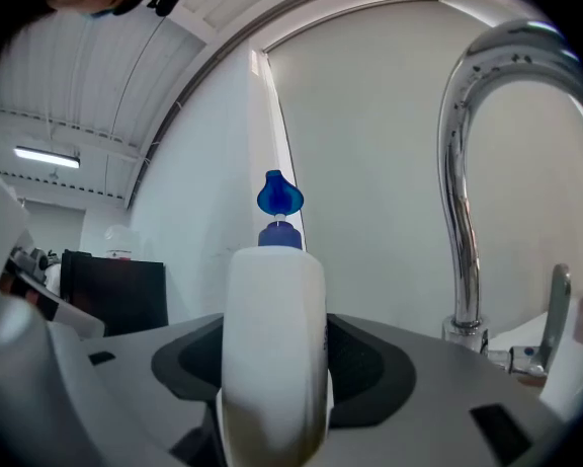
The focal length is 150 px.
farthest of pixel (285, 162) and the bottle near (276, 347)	pixel (285, 162)
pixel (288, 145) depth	48.1 cm
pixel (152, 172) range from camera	120.4 cm
